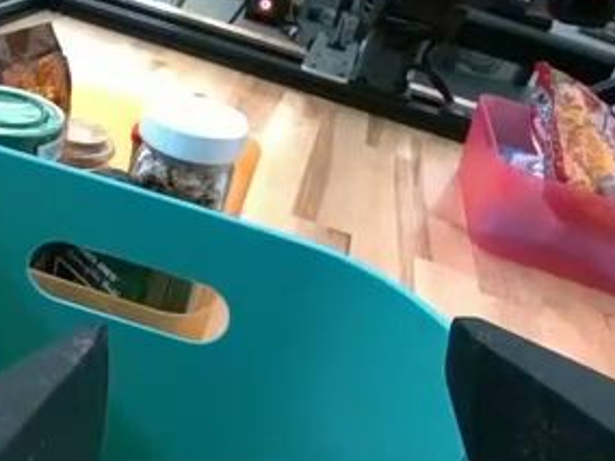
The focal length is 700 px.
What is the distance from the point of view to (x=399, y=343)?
0.607 ft

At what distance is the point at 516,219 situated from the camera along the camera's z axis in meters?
0.511

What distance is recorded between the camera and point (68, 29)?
2.250 feet

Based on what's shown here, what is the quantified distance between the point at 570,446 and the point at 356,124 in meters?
0.625

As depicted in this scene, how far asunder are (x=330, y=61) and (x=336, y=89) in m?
0.060

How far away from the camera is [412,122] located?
2.424ft

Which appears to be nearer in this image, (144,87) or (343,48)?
(144,87)

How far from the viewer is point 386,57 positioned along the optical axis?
2.347 feet

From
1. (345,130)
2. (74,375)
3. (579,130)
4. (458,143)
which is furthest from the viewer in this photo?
(458,143)

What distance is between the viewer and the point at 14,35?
0.278m

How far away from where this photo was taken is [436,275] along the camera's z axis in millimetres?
468

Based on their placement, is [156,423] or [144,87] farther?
[144,87]

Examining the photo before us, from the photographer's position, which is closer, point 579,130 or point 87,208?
point 87,208

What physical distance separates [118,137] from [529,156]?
355 millimetres

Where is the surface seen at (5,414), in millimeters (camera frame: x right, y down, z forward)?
(-32, 19, 70)

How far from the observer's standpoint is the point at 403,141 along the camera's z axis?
0.688m

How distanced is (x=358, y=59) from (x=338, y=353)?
0.580 m

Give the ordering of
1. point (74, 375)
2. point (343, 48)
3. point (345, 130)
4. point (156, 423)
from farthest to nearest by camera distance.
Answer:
1. point (343, 48)
2. point (345, 130)
3. point (156, 423)
4. point (74, 375)

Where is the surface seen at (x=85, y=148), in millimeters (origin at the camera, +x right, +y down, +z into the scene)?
(-115, -42, 350)

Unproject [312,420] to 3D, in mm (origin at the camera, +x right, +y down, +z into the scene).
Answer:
(1, 54, 199)

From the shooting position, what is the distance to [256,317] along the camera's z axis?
198 millimetres

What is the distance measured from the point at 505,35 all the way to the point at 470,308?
0.800m

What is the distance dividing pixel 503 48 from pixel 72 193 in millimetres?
1060
